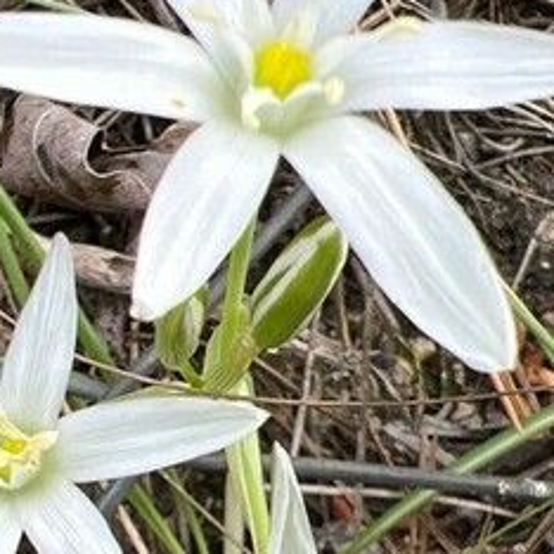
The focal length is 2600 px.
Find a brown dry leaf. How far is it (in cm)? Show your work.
Pixel: (76, 162)
Opposite edges: (8, 140), (155, 188)
Size in pixels = √((155 − 8)² + (188 − 140)²) = 155 px
Real size ≈ 1.6 cm
Distance = focal length × real size / size in pixels = 2600 × 1.6 / 155 = 26.8 cm
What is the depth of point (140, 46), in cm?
19.4
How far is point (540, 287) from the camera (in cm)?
27.3
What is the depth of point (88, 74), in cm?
19.1
